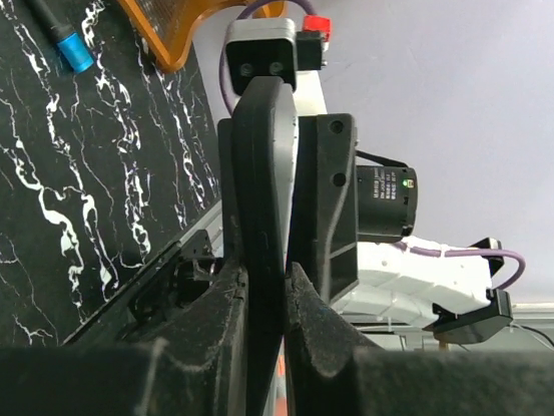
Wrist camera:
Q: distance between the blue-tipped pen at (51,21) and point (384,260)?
15.1 in
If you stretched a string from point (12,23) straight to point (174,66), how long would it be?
8.7 in
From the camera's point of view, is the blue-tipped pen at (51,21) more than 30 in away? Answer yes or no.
no
